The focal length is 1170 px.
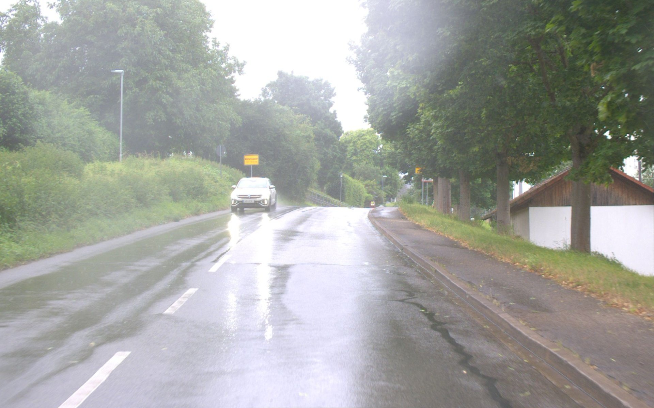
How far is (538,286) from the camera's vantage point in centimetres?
1599

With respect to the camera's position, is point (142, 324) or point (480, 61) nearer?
point (142, 324)

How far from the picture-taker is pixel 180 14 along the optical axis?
74.9 metres

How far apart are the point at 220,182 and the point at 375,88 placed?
948 centimetres

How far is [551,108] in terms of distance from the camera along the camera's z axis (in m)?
27.5

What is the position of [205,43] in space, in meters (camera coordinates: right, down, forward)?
(-7.74, -10.07, 75.44)

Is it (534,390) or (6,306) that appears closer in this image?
(534,390)

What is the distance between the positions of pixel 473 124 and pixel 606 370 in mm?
18822

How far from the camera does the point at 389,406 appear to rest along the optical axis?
8.04m

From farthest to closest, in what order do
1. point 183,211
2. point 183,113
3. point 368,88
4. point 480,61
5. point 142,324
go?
point 183,113 → point 368,88 → point 183,211 → point 480,61 → point 142,324

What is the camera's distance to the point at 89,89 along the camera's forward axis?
71213 millimetres

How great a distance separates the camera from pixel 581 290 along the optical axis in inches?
598

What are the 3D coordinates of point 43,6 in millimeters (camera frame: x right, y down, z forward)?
(-18326, -12537, 75992)

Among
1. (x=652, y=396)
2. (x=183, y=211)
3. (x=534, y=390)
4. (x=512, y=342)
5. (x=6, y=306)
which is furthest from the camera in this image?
(x=183, y=211)

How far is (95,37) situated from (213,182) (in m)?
22.2

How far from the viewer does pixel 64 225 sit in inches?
1021

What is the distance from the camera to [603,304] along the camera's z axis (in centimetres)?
1360

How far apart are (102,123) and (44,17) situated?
705 inches

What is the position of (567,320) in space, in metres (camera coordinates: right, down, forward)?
(2.57, 1.27, 12.35)

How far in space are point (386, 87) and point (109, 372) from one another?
34838 mm

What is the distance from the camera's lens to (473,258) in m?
21.7

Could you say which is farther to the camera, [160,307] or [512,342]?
[160,307]

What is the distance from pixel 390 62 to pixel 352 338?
41.2 m
